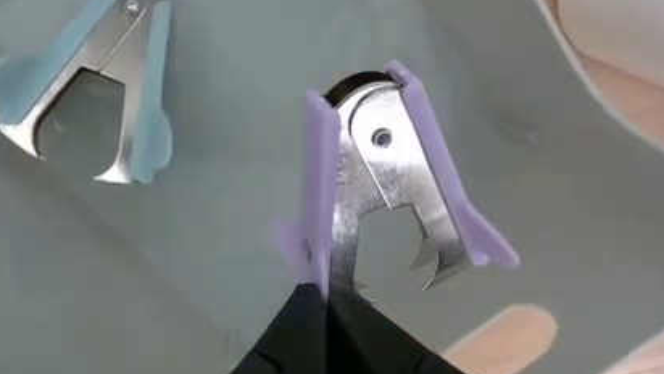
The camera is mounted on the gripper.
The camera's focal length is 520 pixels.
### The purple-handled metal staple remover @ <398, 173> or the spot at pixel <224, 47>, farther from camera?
the spot at pixel <224, 47>

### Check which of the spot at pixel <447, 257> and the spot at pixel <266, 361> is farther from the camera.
the spot at pixel <447, 257>

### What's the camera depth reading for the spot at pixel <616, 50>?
183 mm

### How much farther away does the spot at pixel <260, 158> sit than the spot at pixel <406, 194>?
56 mm

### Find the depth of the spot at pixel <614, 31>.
179 mm

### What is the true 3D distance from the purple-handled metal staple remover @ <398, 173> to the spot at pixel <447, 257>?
26 mm

